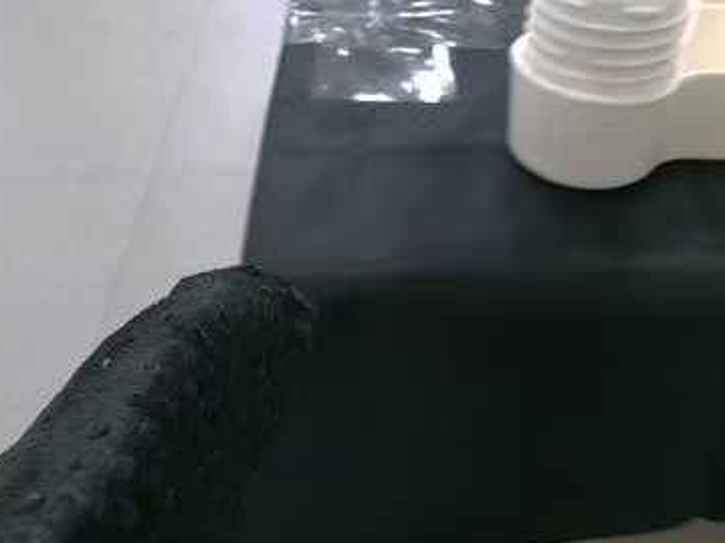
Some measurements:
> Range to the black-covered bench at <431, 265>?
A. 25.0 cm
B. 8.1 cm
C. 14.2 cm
A
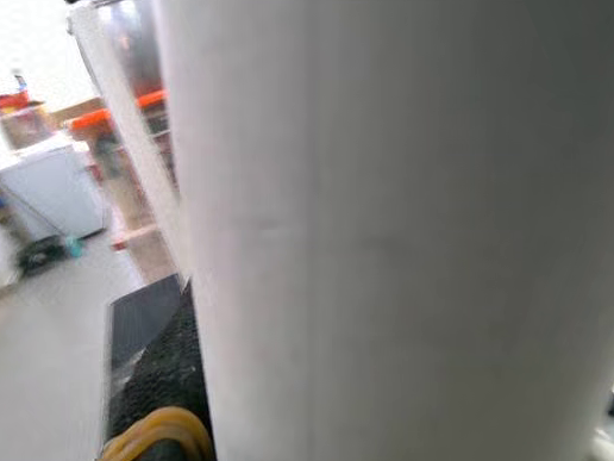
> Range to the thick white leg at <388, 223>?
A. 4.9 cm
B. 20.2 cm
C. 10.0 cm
A
